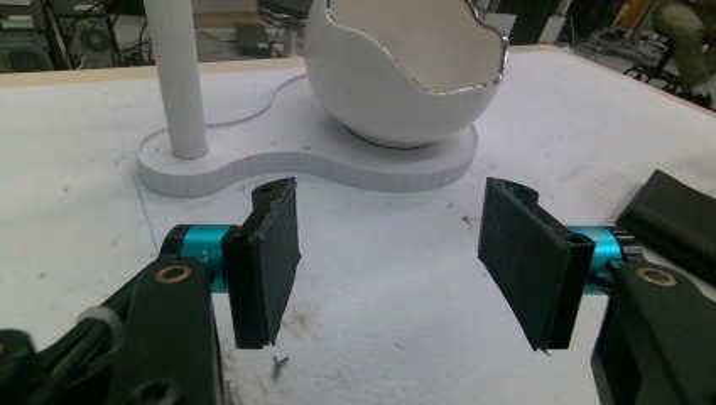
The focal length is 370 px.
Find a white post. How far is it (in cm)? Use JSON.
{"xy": [169, 17], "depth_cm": 16.9}
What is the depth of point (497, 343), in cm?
17.0
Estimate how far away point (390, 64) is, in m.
0.198
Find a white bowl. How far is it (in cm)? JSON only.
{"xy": [379, 88], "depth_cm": 20.9}
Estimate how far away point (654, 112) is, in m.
0.460
